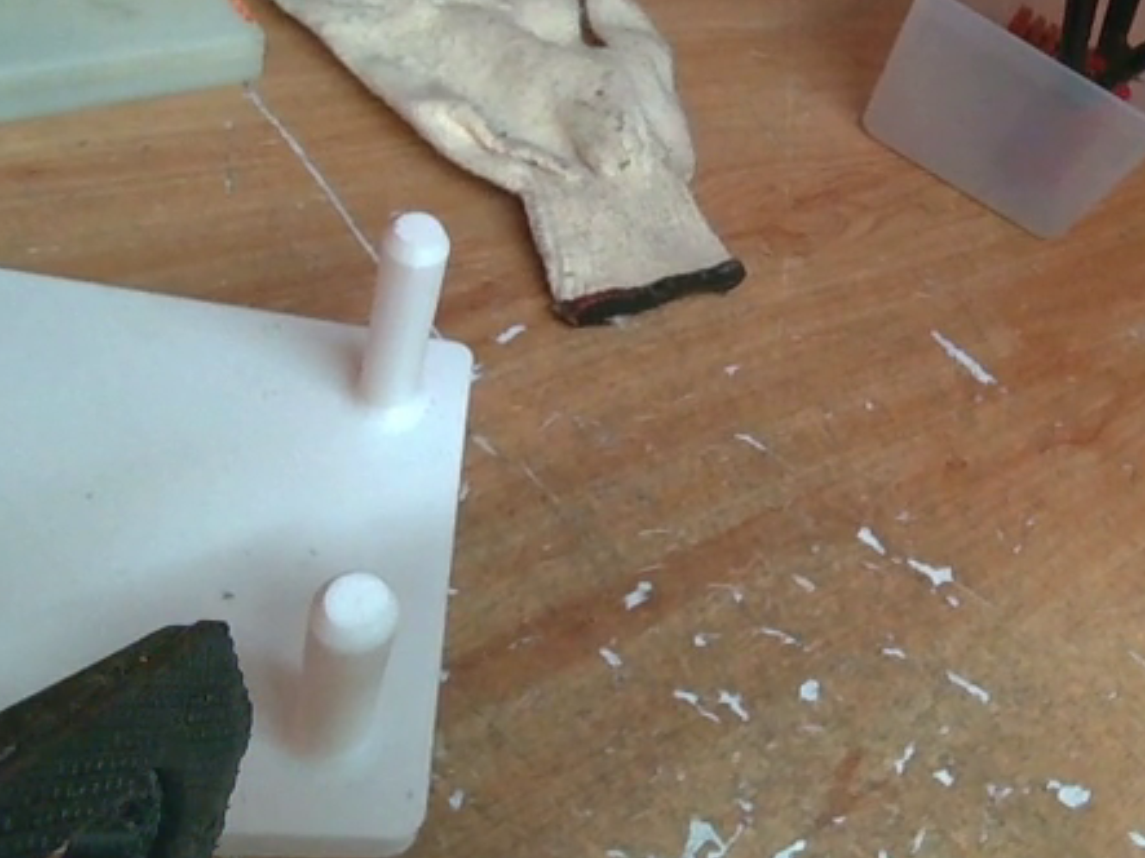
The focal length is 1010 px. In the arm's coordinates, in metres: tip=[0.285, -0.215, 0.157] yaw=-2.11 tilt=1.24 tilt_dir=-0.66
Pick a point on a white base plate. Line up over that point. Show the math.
White base plate: pixel (107, 461)
Going straight down, the gripper lands: below the picture
Error right in the picture ≈ -0.096 m
Error up in the picture ≈ 0.083 m
Picture right, in the arm's axes = (cos(yaw), sin(yaw)) = (cos(-2.11), sin(-2.11)) = (-0.513, -0.858)
Picture up, in the arm's axes = (-sin(yaw), cos(yaw)) = (0.858, -0.513)
Move = error right × picture right + error up × picture up = -0.096 × (-0.513, -0.858) + 0.083 × (0.858, -0.513) = (0.120, 0.040) m
Target = tip + move = (0.285, -0.215) + (0.120, 0.040) = (0.405, -0.175) m
Distance to move = √(0.120² + 0.040²) = 0.126 m
Lined up to begin with (within 0.02 m)? 0.126 ≥ 0.02, so no
